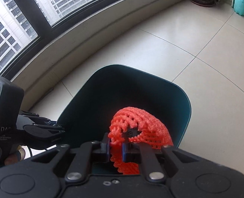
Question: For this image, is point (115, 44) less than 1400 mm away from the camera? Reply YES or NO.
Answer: YES

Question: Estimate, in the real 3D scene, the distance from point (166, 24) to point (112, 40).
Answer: Around 338 mm, point to point.

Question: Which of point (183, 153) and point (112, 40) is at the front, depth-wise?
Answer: Point (183, 153), it seems.

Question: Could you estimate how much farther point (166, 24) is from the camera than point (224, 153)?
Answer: 353 mm more distance.

